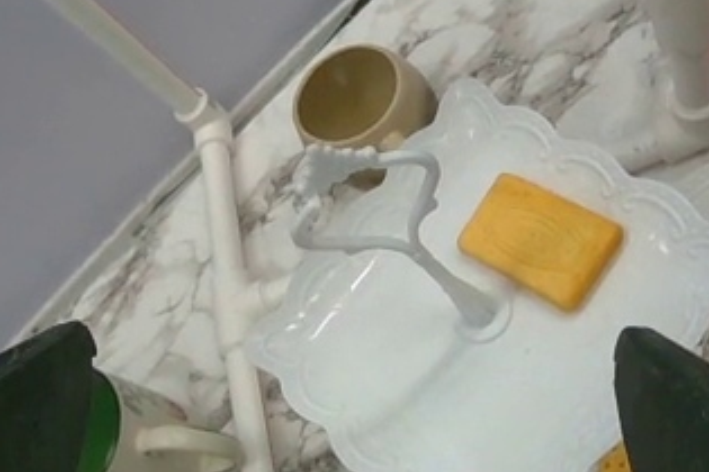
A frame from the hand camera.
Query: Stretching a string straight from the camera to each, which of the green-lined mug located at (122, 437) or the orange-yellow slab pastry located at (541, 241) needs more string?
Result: the green-lined mug
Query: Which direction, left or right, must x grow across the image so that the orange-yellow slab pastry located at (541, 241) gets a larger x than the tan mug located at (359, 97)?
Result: right
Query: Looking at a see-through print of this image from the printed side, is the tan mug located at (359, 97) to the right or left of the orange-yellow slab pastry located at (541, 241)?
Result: left
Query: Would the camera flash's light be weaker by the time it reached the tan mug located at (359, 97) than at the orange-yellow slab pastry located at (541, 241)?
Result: yes
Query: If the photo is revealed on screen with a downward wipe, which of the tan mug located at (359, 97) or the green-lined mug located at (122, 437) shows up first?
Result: the tan mug
